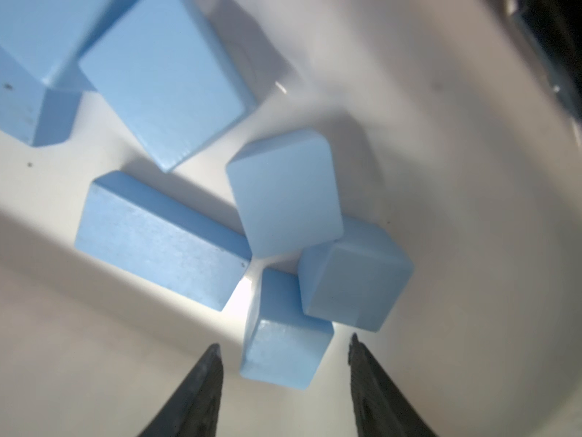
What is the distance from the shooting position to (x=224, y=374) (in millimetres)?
138

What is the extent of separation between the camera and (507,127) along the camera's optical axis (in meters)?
0.10

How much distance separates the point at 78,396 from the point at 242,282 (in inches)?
3.01

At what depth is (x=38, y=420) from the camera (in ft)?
0.29

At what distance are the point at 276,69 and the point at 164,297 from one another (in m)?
0.10

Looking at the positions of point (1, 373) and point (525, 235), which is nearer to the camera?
point (1, 373)

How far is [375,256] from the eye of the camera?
0.08m

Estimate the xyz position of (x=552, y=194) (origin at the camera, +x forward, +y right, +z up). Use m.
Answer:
(0.109, 0.114, 0.010)

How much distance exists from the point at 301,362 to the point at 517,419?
186mm

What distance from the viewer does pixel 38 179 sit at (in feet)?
0.30

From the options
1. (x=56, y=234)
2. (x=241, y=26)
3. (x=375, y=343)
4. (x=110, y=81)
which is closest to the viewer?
(x=110, y=81)

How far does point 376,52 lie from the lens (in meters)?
0.08

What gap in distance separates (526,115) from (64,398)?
207mm

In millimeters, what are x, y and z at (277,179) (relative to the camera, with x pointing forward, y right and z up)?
(66, -4, 10)

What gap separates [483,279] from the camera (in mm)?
124

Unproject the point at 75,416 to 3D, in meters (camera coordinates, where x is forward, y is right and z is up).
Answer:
(0.094, -0.084, -0.072)

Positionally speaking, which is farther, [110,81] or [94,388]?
[94,388]

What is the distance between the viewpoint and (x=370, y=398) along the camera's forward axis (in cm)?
7.5

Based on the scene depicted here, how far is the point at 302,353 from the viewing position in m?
0.09

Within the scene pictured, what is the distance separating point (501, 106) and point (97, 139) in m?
0.15

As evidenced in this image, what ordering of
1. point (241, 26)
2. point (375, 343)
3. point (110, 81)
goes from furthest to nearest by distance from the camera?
1. point (375, 343)
2. point (241, 26)
3. point (110, 81)

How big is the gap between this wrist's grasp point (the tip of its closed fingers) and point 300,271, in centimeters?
3.1

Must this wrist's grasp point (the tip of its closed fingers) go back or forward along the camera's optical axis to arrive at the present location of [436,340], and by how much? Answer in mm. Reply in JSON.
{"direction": "forward", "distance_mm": 43}

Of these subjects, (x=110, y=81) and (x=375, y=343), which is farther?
(x=375, y=343)

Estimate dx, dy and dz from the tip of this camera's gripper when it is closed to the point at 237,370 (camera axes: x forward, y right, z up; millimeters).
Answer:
(42, -29, -29)

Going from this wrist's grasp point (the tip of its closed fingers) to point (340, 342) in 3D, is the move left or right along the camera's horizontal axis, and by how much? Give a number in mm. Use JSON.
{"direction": "right", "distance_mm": 27}
